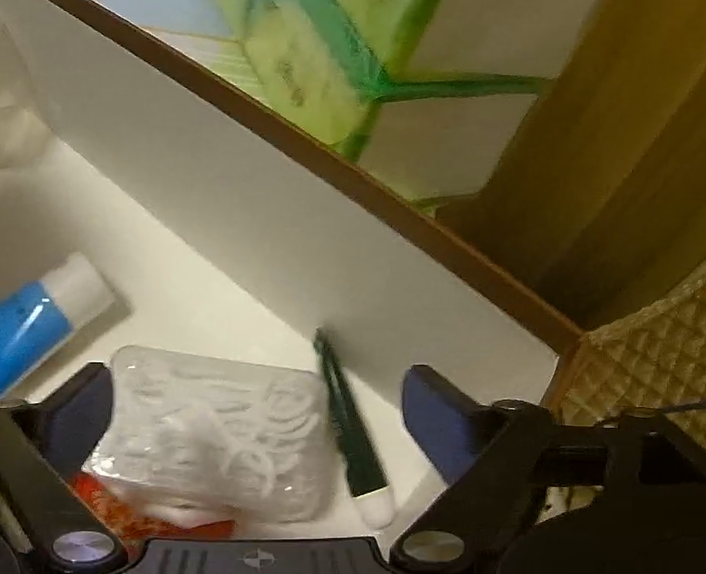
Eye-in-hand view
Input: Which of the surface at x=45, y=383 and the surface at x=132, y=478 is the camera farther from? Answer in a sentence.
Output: The surface at x=45, y=383 is the more distant one.
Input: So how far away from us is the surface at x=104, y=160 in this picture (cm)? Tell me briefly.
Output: Roughly 26.7 centimeters from the viewpoint.
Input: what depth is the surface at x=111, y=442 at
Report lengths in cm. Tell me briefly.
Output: Roughly 19.8 centimeters from the viewpoint.
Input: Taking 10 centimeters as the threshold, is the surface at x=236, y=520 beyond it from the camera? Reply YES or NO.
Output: YES
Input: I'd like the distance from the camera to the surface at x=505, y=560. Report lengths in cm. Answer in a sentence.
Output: I'd say 5.8 centimeters.
